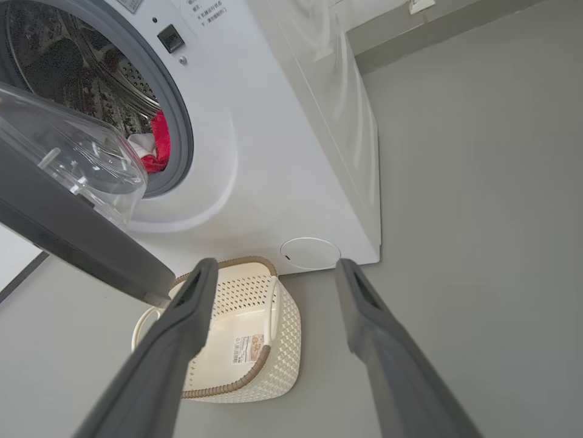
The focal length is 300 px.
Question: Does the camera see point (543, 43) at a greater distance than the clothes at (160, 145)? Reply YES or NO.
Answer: YES

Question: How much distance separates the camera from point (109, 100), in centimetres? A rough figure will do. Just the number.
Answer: 64

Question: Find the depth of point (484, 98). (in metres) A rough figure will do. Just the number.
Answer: 0.66

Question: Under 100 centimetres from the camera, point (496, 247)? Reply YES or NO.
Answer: YES

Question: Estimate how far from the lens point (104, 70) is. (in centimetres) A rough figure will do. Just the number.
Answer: 64

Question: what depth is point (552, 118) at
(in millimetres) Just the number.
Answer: 553

